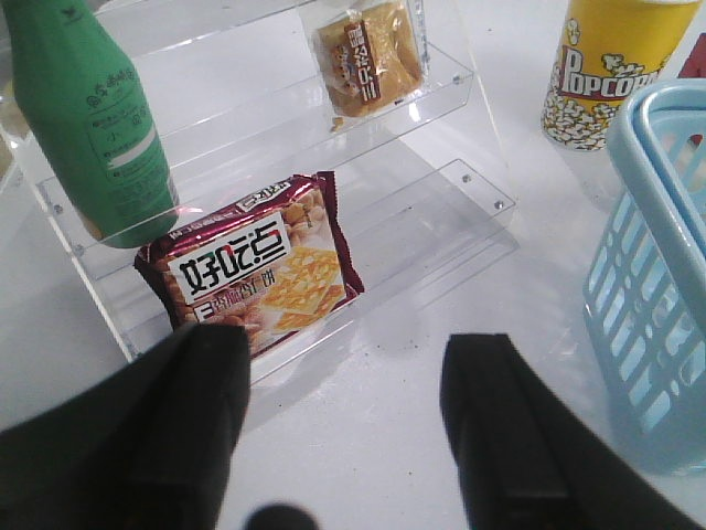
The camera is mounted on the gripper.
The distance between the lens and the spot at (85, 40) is 28.0 cm.
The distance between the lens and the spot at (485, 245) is 50.8 cm.
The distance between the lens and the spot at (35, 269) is 48.7 cm.
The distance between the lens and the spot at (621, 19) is 47.1 cm.
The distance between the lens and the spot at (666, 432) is 34.2 cm.
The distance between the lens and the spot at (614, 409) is 40.5 cm.
